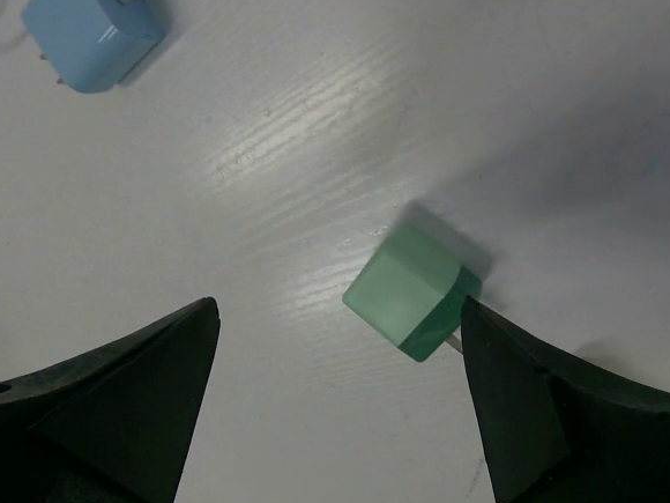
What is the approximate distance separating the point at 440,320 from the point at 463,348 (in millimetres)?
41

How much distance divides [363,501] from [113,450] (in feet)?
0.752

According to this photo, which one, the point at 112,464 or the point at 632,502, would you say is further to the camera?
the point at 112,464

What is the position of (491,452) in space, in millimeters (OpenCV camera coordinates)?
(40, 51, 112)

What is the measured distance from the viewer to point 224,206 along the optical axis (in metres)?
0.229

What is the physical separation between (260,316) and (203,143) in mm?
94

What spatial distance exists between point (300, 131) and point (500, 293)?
0.111 metres

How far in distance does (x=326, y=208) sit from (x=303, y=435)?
14.7cm

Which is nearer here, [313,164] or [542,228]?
[542,228]

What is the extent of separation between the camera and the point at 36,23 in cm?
19.5

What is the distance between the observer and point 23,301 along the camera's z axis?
0.329m

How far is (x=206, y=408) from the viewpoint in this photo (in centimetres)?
29.8

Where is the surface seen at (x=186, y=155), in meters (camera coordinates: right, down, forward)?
(-0.073, -0.047, 0.225)

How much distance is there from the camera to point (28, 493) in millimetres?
66

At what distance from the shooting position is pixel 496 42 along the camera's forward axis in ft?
0.513

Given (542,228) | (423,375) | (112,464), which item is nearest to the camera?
(112,464)

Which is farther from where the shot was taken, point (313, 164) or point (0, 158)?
point (0, 158)

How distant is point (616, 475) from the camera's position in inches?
2.34

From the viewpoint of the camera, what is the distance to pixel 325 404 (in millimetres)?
256

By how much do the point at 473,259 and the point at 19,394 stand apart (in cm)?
16.1

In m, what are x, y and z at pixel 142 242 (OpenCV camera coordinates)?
(-0.109, -0.005, 0.260)

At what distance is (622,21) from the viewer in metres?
0.141

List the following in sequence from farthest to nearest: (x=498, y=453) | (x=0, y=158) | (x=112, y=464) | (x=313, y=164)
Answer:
1. (x=0, y=158)
2. (x=313, y=164)
3. (x=498, y=453)
4. (x=112, y=464)
